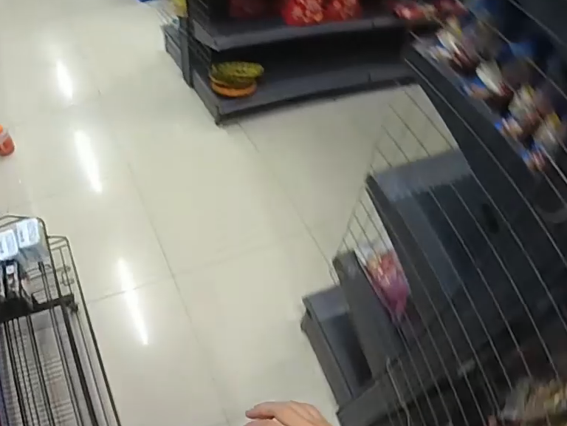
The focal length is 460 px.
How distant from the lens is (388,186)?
0.963 metres

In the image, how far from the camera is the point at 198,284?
5.579 feet

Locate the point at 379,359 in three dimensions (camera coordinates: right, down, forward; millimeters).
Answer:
(269, 364, 1127)

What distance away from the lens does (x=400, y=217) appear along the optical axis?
37.22 inches

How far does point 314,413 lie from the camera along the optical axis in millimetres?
449

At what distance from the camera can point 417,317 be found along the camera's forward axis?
0.949 m

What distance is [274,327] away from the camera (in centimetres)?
157.1

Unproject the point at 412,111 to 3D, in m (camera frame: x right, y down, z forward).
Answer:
(0.251, -0.186, 0.817)

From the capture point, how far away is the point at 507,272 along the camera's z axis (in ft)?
2.205

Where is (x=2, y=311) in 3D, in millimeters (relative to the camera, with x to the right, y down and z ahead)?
(-723, 260, 1000)

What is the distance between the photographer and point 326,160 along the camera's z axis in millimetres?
2262

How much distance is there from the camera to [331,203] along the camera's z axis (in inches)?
85.63
